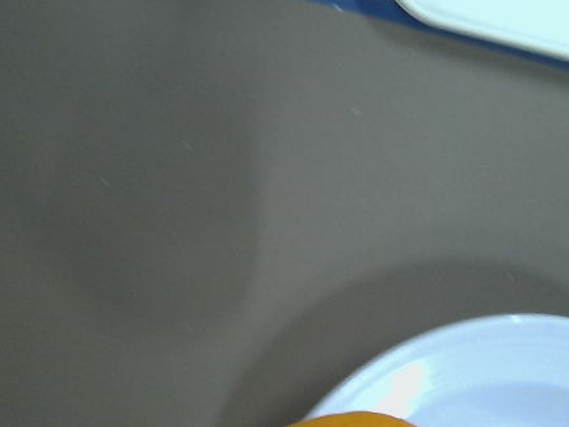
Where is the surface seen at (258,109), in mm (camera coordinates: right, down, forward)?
(-11, -44, 259)

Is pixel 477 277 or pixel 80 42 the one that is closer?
pixel 80 42

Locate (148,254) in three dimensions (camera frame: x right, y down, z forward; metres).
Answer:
(-0.057, 0.017, 0.258)

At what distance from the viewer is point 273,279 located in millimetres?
265

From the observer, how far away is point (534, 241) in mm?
276

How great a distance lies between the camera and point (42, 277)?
0.834 ft

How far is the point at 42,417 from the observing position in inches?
10.17

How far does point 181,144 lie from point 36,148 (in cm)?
5.8

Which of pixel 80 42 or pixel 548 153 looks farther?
pixel 548 153

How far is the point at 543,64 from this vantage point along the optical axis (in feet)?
0.888

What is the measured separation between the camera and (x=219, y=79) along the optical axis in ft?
0.841

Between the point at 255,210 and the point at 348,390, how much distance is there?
0.275 ft

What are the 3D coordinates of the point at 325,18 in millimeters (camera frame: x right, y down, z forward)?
(18, -83, 259)

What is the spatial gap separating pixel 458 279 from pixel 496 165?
54 millimetres

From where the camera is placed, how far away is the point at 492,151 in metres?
0.271

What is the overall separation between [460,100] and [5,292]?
210mm

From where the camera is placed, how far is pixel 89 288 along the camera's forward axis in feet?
0.843

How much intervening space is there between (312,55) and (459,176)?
3.32 inches

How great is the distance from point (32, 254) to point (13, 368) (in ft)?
0.158

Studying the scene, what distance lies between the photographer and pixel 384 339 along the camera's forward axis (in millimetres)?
271
